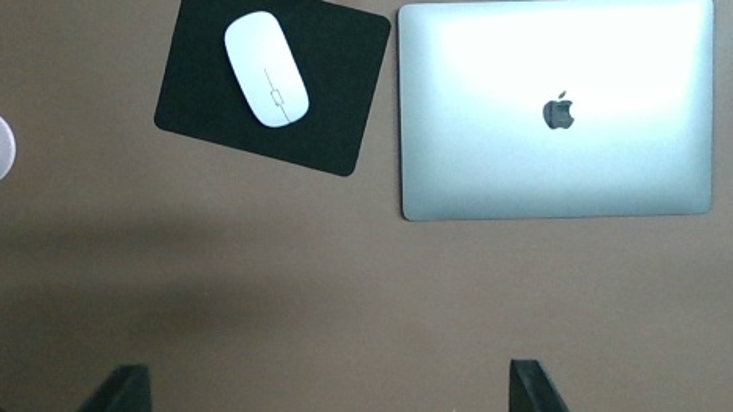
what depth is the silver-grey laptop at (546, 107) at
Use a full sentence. In camera coordinates, the silver-grey laptop at (546, 107) has a depth of 0.591 m.
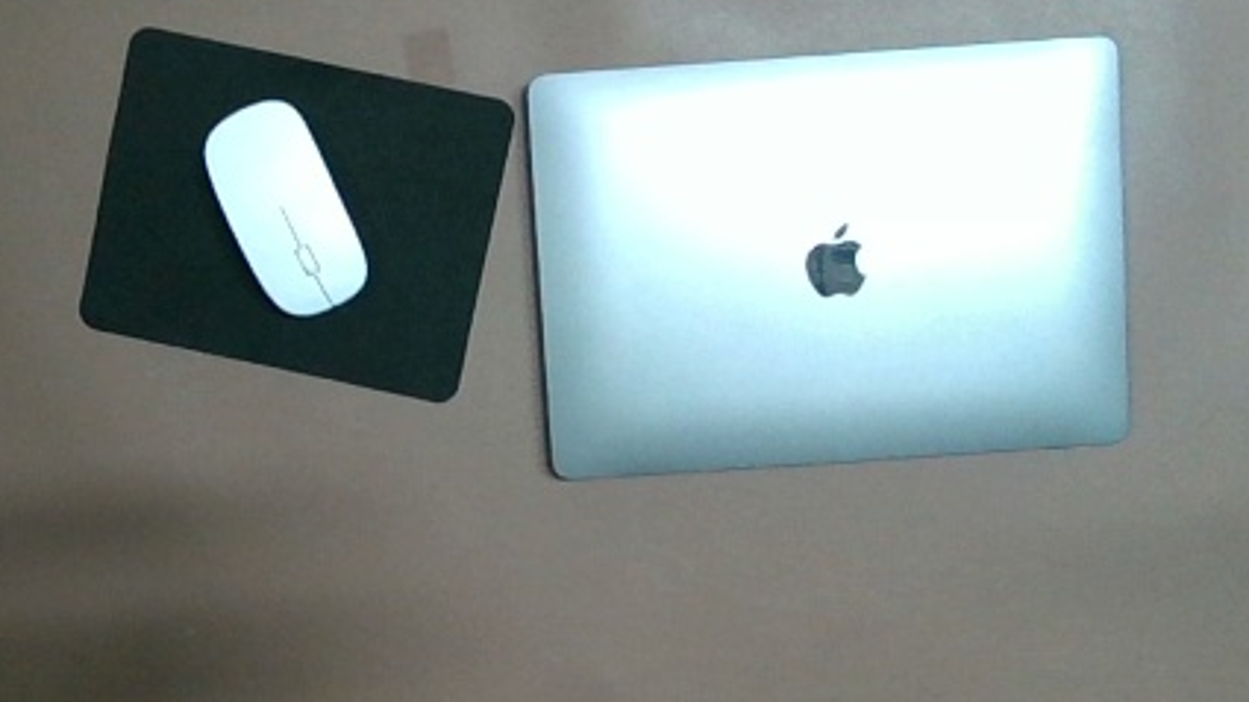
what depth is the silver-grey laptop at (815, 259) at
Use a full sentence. In camera coordinates, the silver-grey laptop at (815, 259) has a depth of 0.590 m.
